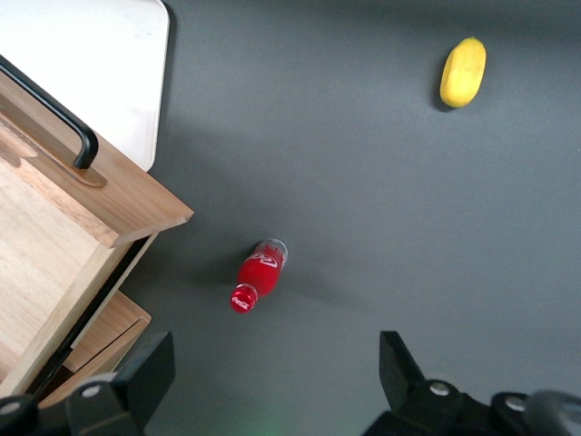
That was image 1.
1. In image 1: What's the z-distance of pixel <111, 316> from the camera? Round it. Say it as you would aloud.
Twenty-two inches
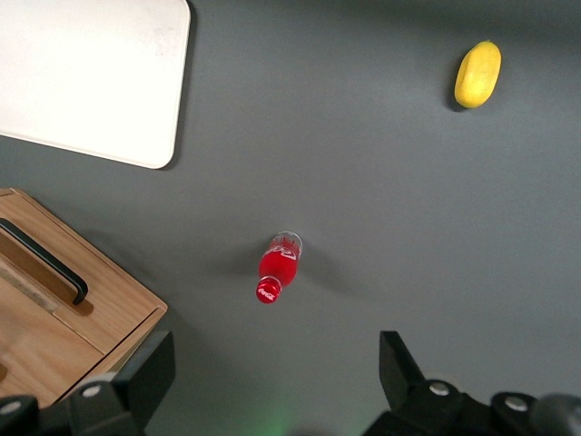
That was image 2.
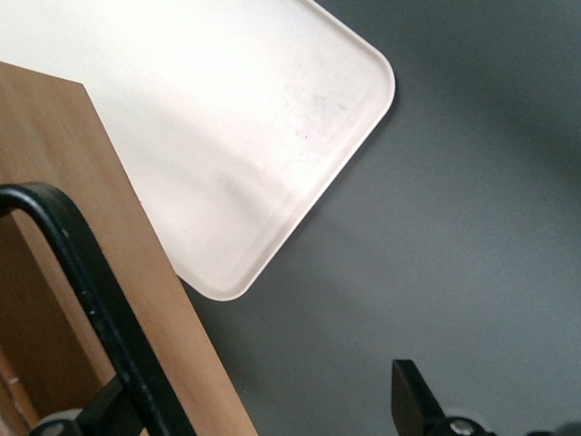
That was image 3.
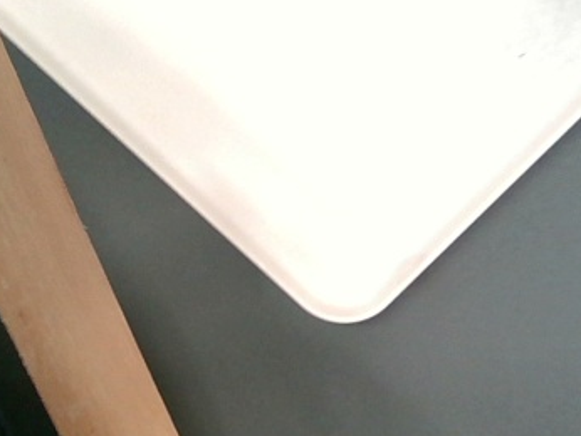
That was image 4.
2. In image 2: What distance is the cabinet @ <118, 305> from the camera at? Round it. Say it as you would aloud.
Twenty-two inches
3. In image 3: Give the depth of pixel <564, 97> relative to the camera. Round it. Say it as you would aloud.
Thirteen inches
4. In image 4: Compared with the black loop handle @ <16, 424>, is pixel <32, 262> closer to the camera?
No
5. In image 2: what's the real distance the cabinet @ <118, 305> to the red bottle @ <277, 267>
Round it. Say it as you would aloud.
Eleven inches
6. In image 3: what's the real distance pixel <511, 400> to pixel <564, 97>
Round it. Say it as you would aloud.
Eleven inches
